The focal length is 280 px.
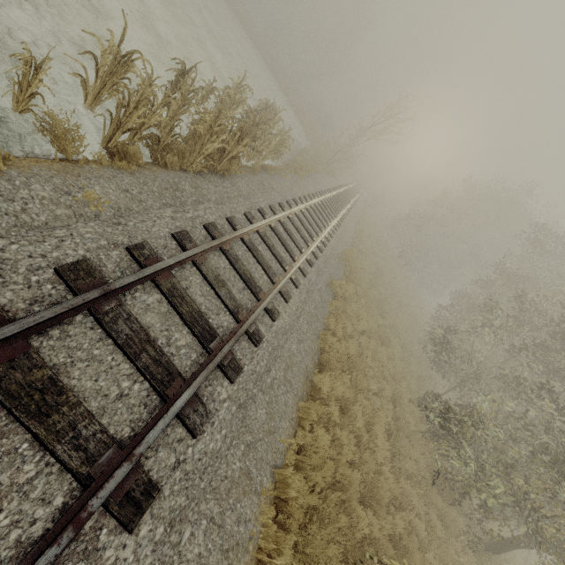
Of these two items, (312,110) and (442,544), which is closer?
(442,544)

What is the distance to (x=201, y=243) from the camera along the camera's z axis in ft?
17.8

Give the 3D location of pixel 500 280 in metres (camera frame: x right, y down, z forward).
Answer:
(13.58, -0.14, 17.62)

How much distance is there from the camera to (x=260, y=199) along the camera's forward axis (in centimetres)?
919

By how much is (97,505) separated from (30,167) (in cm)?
416

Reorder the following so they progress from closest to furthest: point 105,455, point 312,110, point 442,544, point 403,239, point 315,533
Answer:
point 105,455, point 315,533, point 442,544, point 403,239, point 312,110

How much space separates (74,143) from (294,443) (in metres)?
6.47

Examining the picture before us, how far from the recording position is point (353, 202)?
29266mm

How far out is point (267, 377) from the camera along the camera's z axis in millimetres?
5242

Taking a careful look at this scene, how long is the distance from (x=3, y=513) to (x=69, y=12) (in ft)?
35.7

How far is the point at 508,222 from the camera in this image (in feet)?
93.3

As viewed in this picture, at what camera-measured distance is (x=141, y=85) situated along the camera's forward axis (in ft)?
18.9

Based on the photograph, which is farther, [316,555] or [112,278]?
[316,555]

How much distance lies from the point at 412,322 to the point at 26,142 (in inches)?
912

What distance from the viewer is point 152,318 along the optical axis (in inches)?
148

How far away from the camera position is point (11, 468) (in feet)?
7.03

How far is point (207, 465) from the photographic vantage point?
3412 mm

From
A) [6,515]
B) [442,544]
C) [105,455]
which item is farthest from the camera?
[442,544]

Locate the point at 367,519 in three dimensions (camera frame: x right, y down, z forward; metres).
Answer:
(1.63, 4.52, 5.39)

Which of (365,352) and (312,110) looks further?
(312,110)
